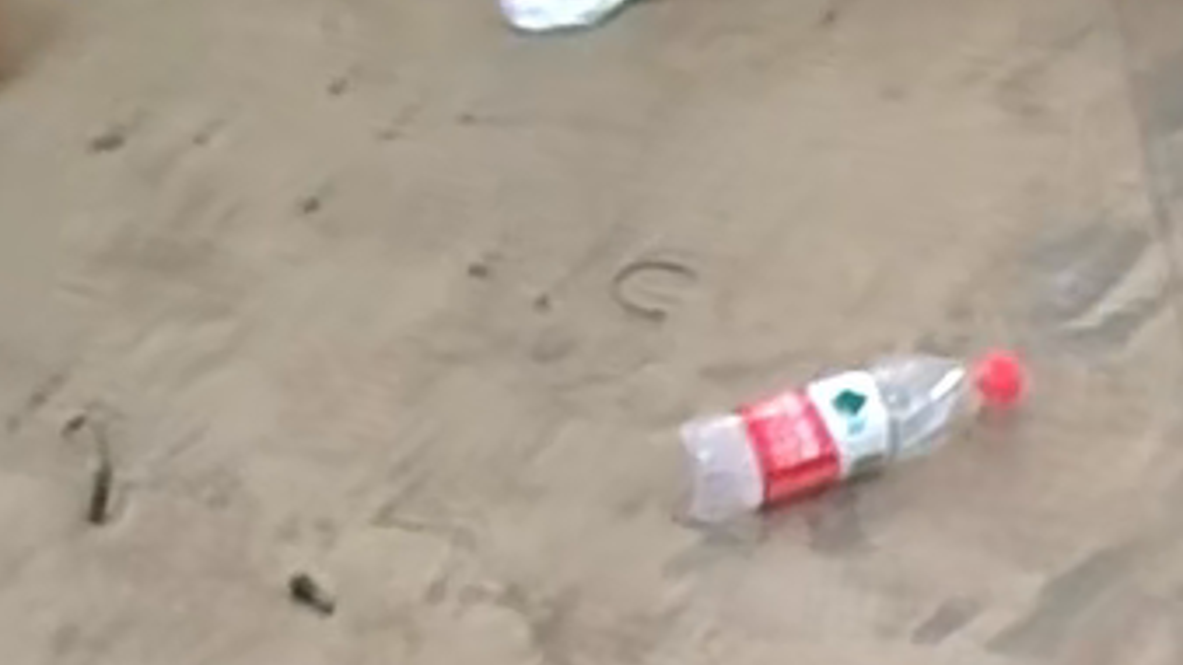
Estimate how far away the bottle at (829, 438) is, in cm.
121.6
